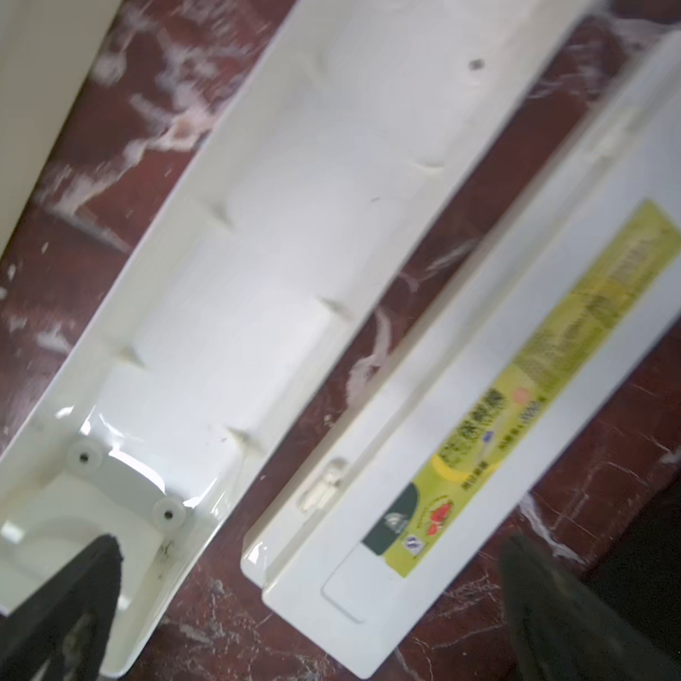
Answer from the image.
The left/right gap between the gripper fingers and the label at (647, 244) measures 16.5 cm right.
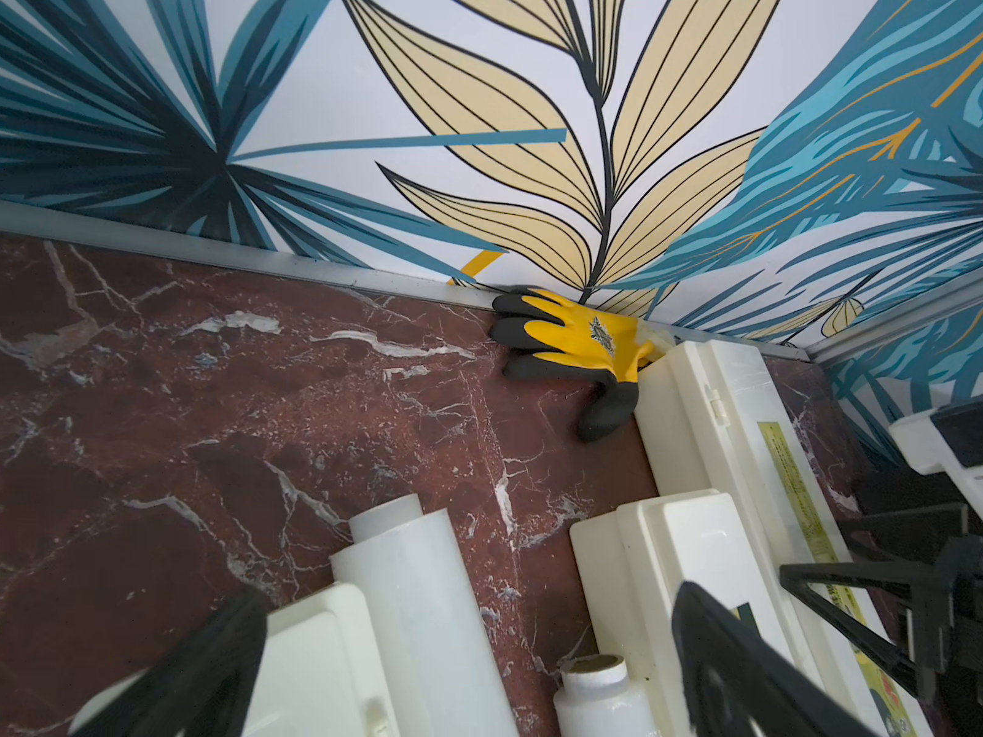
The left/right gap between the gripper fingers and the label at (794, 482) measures 26.0 cm right.
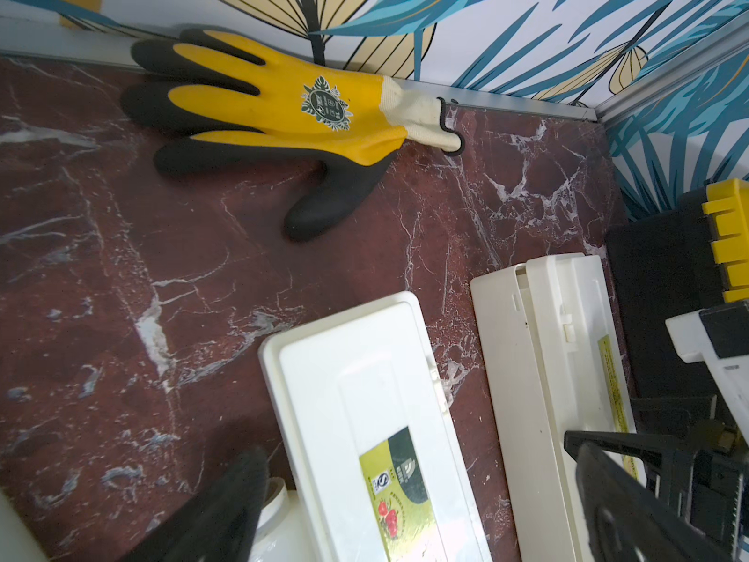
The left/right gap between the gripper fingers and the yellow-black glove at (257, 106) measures 11.3 cm left.
